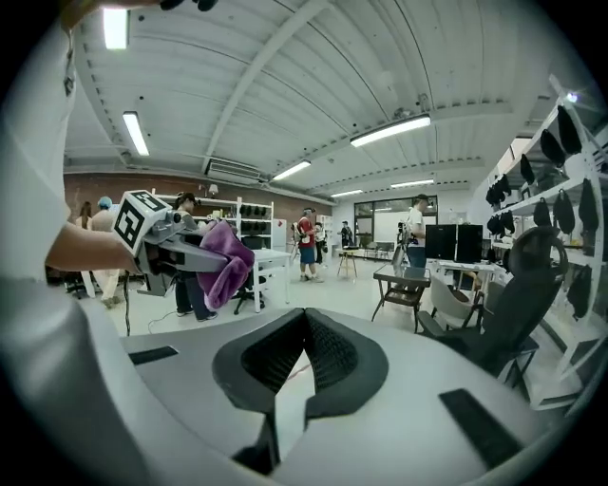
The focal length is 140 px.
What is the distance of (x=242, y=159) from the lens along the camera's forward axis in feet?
10.702

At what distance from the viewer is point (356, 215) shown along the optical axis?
603.8cm

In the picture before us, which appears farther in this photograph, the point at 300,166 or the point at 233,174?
the point at 233,174

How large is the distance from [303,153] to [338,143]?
2.976 feet

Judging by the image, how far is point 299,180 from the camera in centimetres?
484.0

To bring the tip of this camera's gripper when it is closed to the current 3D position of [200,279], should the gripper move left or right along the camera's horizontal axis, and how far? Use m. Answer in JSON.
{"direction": "left", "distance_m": 0.151}

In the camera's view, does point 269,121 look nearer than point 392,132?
No

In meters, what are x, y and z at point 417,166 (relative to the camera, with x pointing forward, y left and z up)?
(2.977, -2.938, 1.869)

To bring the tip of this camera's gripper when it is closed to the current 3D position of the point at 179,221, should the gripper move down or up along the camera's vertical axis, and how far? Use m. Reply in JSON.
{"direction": "up", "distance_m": 0.081}

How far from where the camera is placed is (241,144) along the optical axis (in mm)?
2580

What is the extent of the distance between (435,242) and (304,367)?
2108 millimetres

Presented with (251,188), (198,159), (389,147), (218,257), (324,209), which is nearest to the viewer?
(218,257)

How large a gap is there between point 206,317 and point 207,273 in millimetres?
2030

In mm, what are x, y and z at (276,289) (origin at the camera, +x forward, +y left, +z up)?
(2774, 559, -1021)

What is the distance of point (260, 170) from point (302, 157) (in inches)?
56.38

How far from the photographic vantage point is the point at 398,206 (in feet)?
16.301

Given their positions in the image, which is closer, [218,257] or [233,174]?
[218,257]

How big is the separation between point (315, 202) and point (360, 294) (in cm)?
437.8

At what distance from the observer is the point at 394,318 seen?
1.603 meters

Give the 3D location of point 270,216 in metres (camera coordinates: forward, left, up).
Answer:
(4.389, 1.073, 0.661)

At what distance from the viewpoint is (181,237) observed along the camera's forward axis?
0.188m

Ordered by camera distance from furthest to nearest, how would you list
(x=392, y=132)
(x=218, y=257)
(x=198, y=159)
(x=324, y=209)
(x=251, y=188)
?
(x=324, y=209) > (x=251, y=188) > (x=198, y=159) > (x=392, y=132) > (x=218, y=257)

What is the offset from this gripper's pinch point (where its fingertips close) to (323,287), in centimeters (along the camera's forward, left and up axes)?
(281.1, -39.6, -97.4)

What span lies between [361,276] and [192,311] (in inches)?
143.54

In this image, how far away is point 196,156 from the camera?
101.26 inches

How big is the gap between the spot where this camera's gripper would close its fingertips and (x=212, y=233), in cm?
18.3

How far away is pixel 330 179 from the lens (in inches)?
185.30
